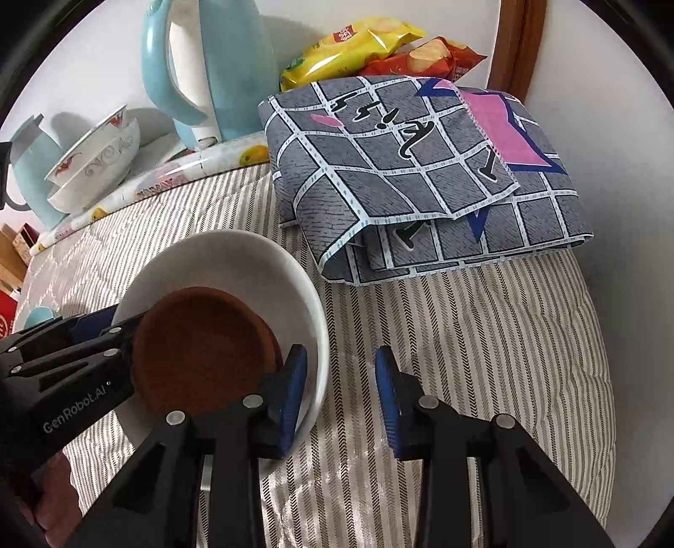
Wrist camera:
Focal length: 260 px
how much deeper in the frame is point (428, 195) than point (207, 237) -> 4.1 centimeters
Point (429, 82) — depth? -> 15.9 centimeters
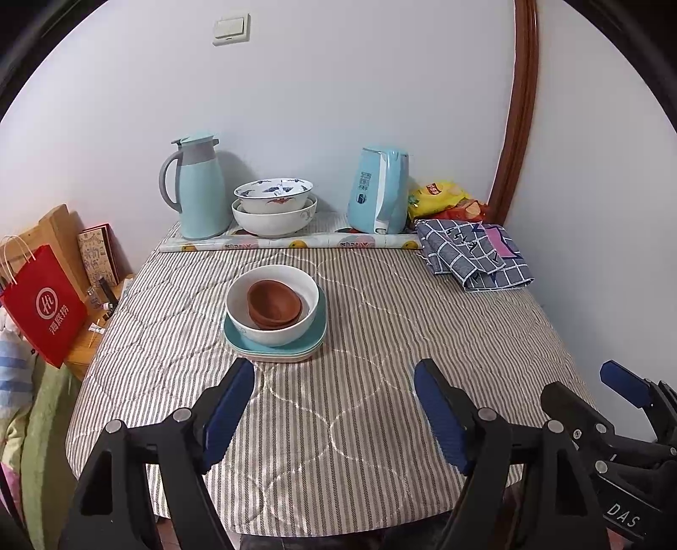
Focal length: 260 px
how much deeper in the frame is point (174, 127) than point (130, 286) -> 8.2 centimeters
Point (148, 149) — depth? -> 50.8 centimeters
